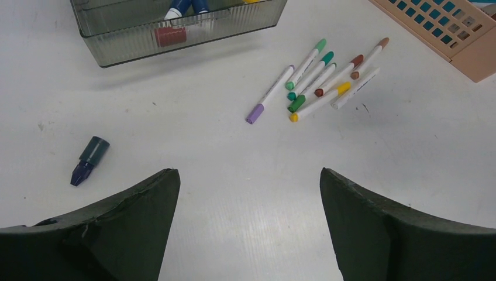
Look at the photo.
**Question:** Keeping the small dark pen stub near (x=88, y=159) where it is, which way must the purple-capped marker near (x=271, y=93) be moved to reach it, right or left?
[A] left
[B] right
**Answer:** [A]

**Question:** The direction from the small dark pen stub near (x=88, y=159) to the purple-capped marker near (x=271, y=93) in the image: down or up?
[A] down
[B] up
**Answer:** [B]

